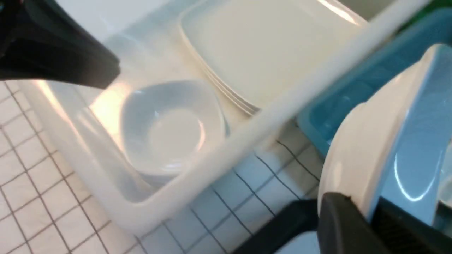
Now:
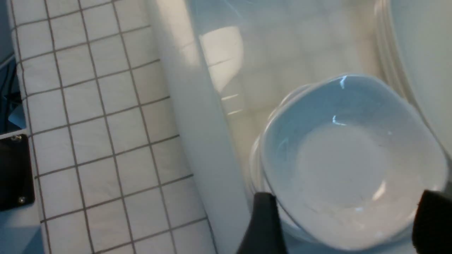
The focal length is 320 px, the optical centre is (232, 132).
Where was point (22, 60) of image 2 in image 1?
out of view
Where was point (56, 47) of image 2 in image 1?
out of view
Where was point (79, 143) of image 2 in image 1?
[9, 193]
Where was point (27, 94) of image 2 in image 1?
out of view
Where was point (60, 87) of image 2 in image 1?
out of view
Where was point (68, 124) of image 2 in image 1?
out of view
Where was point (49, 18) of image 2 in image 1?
out of view
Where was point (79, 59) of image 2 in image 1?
out of view
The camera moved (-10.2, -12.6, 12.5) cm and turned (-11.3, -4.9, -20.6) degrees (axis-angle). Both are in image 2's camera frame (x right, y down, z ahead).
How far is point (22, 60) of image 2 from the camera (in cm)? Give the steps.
In image 1: out of view, so can't triangulate
Depth ≈ 37.6 cm
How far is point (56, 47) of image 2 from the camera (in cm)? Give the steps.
In image 1: out of view, so can't triangulate
Depth ≈ 38.2 cm
